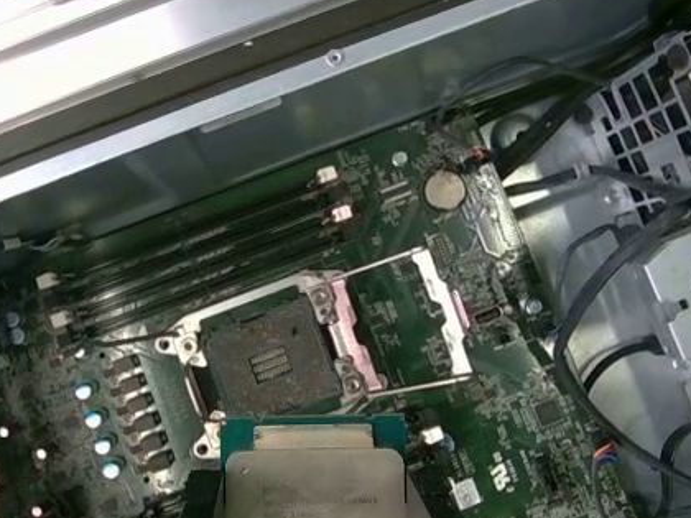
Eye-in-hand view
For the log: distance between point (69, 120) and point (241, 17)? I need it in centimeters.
~20.7 centimeters.

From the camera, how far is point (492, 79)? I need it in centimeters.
~33.1 centimeters.

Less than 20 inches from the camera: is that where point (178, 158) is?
Yes.

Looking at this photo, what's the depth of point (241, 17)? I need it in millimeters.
~362 millimeters.

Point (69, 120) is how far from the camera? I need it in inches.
~7.1 inches.

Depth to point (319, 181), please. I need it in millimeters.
~319 millimeters.

